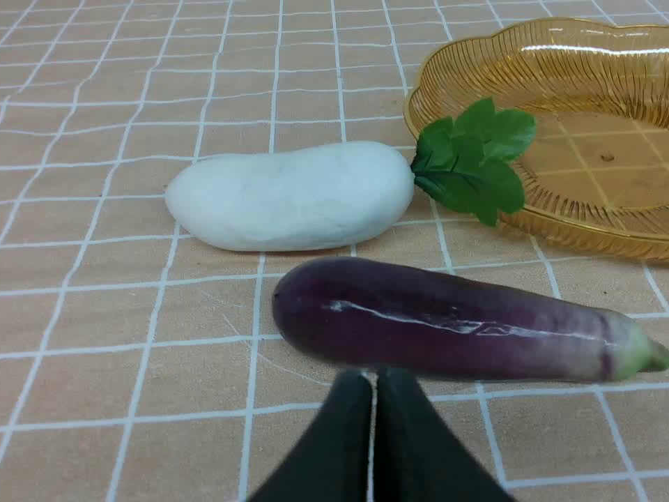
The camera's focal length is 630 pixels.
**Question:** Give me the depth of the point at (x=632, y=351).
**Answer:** 9.8 in

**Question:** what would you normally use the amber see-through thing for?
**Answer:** it's normally used for holding or serving food like fruit or snacks.

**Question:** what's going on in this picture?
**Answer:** a dark gripper is pointed at a purple eggplant on a checked tablecloth, with a white radish-like vegetable with green leaves and a clear amber basket or tray nearby.

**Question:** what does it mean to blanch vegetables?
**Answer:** boil briefly, then cool in ice water

